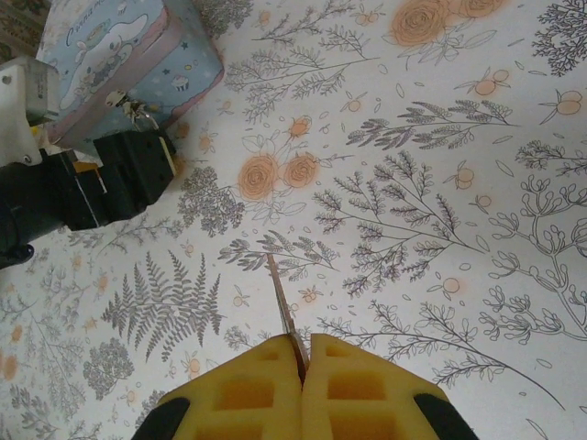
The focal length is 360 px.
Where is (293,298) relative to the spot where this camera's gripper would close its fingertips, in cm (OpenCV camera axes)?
(-0.3, 2.2, 17.1)

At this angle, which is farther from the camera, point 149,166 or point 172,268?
point 172,268

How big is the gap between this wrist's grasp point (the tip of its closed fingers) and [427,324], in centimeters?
14.9

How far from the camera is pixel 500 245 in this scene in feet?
0.680

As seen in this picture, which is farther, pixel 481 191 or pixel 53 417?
pixel 53 417

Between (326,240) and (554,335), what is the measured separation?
0.474ft

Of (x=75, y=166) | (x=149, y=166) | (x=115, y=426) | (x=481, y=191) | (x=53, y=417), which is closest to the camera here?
(x=481, y=191)

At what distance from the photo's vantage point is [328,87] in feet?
0.952

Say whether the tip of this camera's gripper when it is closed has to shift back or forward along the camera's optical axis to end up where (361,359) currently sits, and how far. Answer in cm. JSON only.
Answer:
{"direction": "back", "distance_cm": 1.7}

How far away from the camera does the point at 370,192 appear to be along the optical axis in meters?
0.254

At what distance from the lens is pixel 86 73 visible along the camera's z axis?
340 millimetres

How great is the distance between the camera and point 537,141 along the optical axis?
0.686ft

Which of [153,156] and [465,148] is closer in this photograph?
[465,148]

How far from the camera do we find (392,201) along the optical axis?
24.5 centimetres

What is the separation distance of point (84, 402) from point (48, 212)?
20.8 centimetres

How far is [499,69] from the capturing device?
229 millimetres

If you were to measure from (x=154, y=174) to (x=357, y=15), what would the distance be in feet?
0.694

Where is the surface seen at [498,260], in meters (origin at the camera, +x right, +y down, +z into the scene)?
(0.117, 0.024, 0.206)

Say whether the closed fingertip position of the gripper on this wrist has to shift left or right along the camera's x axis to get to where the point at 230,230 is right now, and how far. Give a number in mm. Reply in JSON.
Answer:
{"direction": "left", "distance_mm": 57}

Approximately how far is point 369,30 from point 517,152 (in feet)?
0.495

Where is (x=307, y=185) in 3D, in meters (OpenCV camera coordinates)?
(0.009, -0.027, 0.280)

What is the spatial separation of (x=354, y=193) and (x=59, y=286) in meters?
0.367

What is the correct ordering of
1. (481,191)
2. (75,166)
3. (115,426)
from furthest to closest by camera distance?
1. (115,426)
2. (75,166)
3. (481,191)

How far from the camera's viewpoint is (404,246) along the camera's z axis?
0.234 meters

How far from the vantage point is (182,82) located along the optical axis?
339 mm

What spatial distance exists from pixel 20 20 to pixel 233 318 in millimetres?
723

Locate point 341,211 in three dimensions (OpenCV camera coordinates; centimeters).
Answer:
(3.3, -0.6, 26.1)
